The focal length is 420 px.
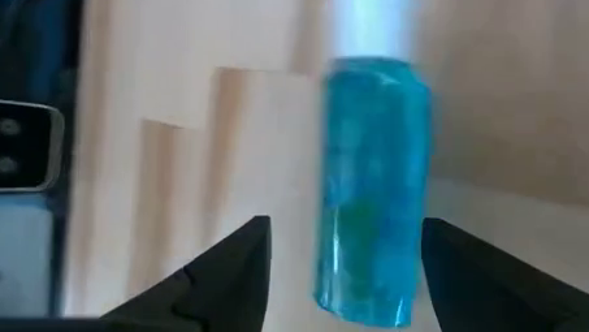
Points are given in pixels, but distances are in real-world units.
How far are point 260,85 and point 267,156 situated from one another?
26 mm

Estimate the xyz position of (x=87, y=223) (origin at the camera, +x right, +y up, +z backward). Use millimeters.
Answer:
(-107, -30, -220)

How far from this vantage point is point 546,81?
0.10 metres

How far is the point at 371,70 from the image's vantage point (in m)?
0.11

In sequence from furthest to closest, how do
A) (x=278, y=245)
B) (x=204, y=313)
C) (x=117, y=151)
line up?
(x=117, y=151) → (x=278, y=245) → (x=204, y=313)

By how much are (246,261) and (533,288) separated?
0.05m

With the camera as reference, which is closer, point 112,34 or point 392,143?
point 392,143

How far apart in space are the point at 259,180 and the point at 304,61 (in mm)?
45

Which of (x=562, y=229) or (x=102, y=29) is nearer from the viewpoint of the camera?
(x=562, y=229)

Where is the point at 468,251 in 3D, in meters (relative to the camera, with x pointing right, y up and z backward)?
(0.034, -0.017, -0.081)

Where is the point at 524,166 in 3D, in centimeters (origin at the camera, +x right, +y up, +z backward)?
(5.9, 0.0, -10.5)

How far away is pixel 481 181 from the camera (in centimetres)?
11.1

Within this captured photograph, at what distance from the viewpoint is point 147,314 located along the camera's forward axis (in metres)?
0.06

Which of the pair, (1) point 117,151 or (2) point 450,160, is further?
(1) point 117,151

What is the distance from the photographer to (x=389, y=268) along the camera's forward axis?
107 mm

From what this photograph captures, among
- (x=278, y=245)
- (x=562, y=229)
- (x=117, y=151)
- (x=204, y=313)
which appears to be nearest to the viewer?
(x=204, y=313)

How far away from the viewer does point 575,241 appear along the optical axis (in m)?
0.10

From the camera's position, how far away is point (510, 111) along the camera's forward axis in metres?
0.11

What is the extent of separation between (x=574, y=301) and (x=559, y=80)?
6.1 centimetres

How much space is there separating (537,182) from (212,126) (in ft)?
0.38

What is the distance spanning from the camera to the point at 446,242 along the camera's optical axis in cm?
8.7

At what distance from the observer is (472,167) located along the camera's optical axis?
11.3 centimetres

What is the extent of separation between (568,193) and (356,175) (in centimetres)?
5.2
